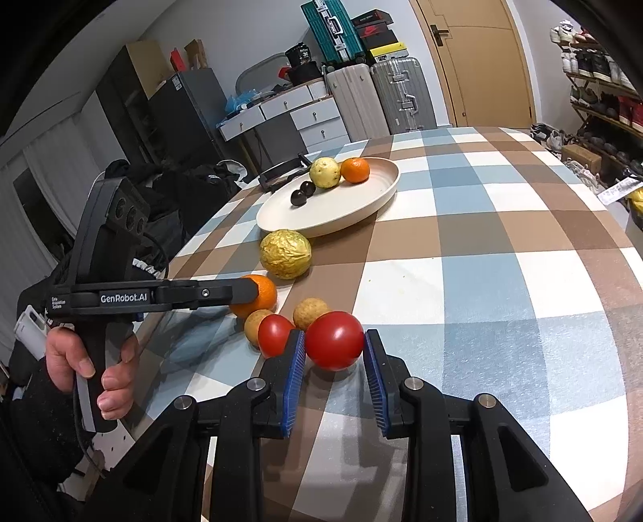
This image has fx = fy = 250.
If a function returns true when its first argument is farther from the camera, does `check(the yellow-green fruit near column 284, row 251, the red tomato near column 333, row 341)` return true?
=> yes
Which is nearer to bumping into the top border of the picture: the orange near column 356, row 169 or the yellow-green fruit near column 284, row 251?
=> the orange
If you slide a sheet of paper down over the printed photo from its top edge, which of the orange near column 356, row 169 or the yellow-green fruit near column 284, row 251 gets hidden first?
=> the orange
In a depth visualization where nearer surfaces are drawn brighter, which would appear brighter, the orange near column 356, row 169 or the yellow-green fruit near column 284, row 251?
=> the yellow-green fruit
